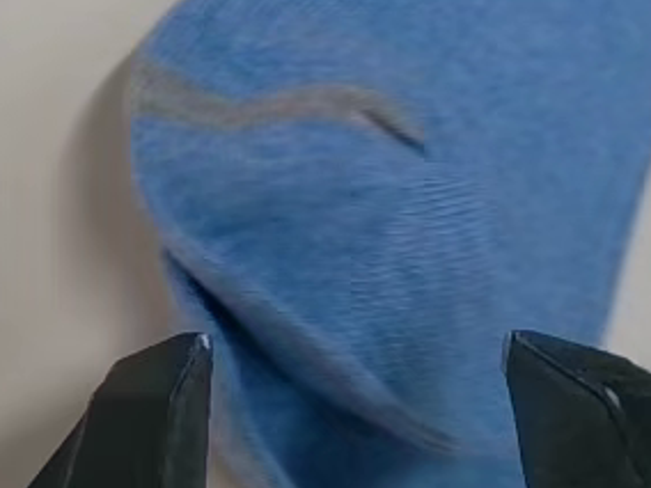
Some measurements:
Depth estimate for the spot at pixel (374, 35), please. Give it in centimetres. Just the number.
14.2
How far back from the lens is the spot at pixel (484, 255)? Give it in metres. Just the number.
0.132
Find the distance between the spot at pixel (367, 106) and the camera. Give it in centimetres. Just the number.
13.0
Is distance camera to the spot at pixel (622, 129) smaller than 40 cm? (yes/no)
Yes.
